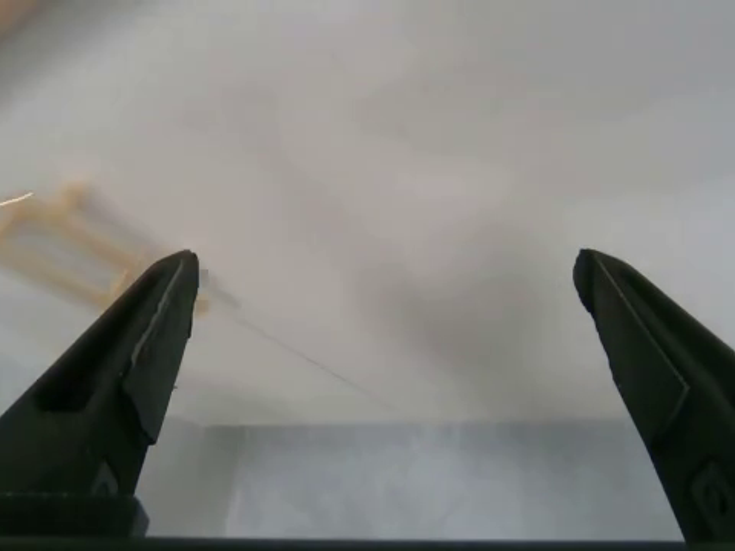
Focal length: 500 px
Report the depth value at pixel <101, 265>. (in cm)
35.8 centimetres
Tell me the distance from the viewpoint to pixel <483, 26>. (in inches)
6.8 inches
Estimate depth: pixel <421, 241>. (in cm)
29.2 centimetres
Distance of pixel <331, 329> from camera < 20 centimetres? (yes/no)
No
